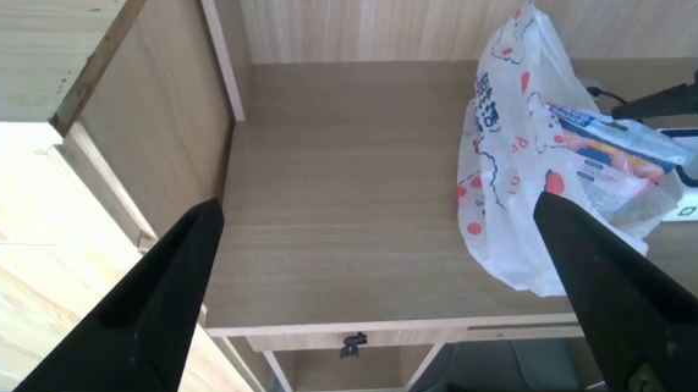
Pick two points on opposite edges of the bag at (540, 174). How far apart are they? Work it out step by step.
Physical size ≈ 19.6 cm
Edge pixels: (468, 249), (599, 113)
Apparent size = sqrt((599 - 468)^2 + (249 - 113)^2) = 189 px
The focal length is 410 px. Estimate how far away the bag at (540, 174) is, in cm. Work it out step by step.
Depth = focal length * physical size / apparent size = 410 * 19.6 / 189 = 42.5 cm
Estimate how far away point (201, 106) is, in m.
0.50
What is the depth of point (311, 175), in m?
0.57
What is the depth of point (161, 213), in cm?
40.5
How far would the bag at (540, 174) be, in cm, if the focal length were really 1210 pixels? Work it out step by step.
Depth = focal length * physical size / apparent size = 1210 * 19.6 / 189 = 125.5 cm
